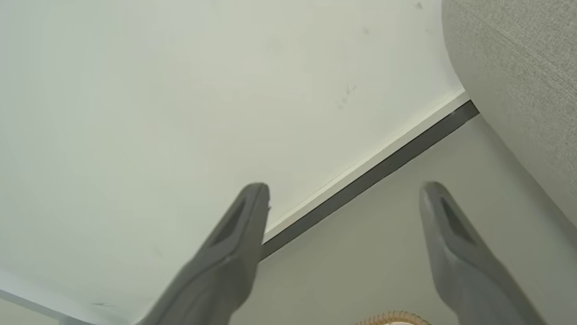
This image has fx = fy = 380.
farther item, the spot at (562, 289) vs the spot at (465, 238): the spot at (562, 289)
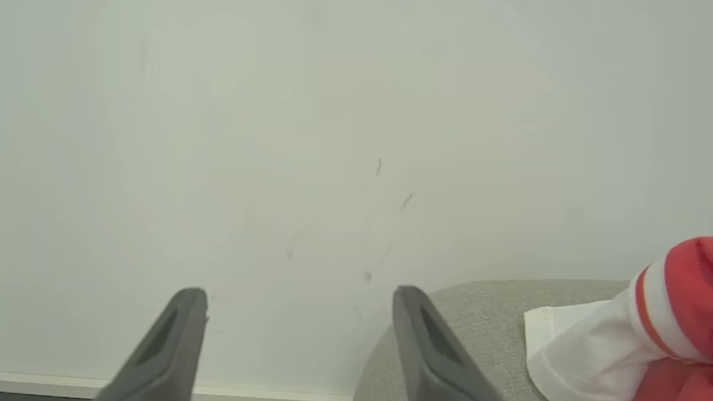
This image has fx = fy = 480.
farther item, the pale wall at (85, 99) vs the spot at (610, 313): the pale wall at (85, 99)
